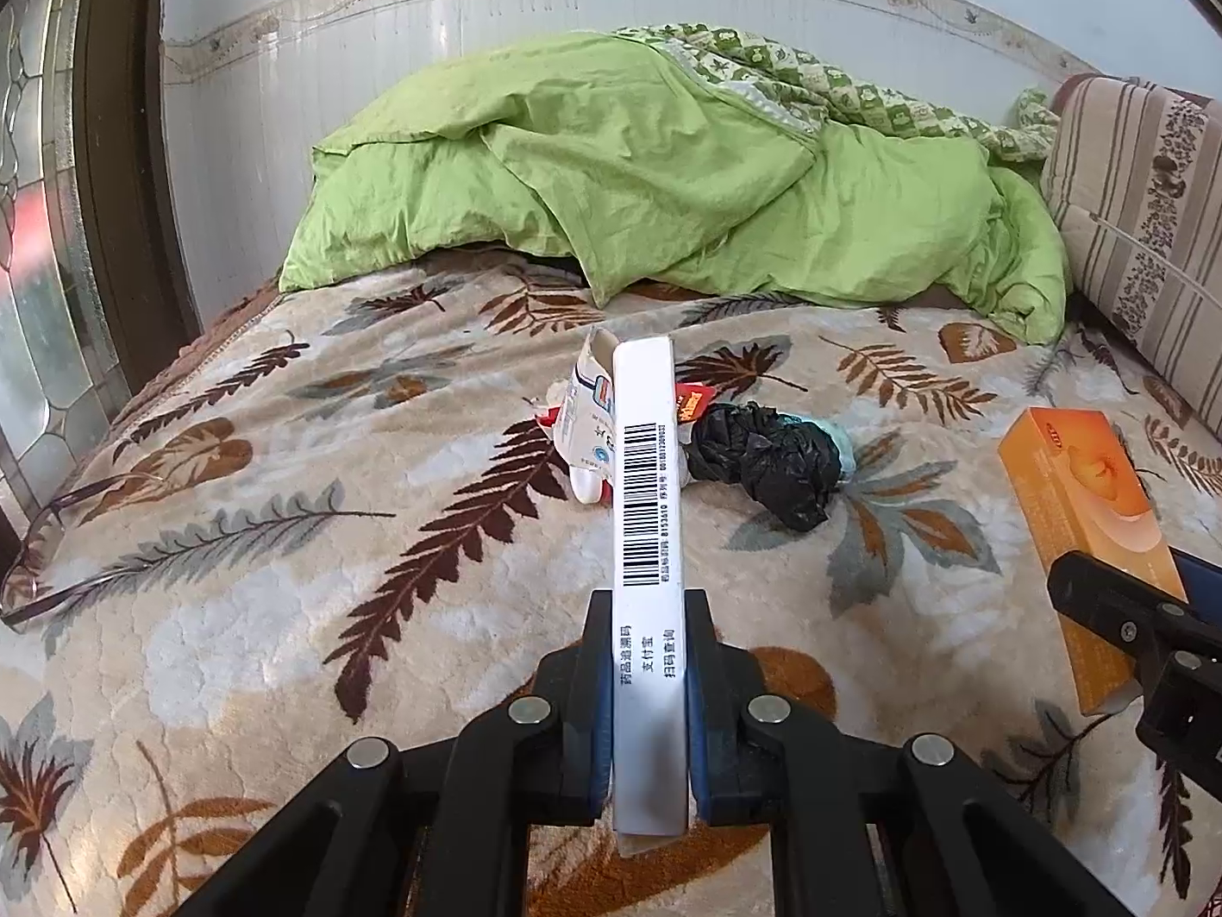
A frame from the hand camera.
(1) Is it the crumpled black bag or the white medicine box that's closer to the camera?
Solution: white medicine box
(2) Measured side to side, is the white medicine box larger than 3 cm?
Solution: no
